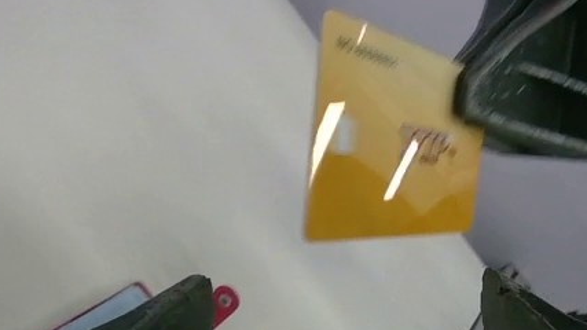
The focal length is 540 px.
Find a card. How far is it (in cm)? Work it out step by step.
Position in the image: (393, 157)
Endpoints: (388, 236), (405, 41)
Span in pixels = √((405 − 388)² + (236 − 41)²) = 196 px
Actual span ≈ 5.4 cm
Depth = focal length × actual span ÷ span in pixels = 540 × 5.4 ÷ 196 = 14.9 cm
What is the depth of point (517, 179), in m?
0.794
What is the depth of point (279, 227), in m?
0.522
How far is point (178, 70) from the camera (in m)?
0.545
